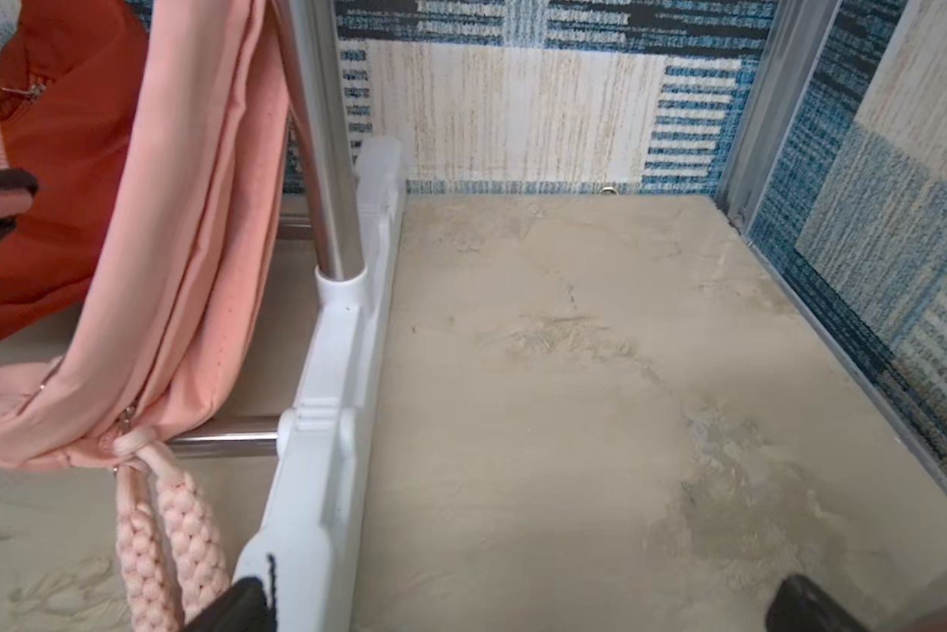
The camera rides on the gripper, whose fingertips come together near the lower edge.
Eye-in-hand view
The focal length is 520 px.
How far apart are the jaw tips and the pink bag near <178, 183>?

Estimated at 17.1 cm.

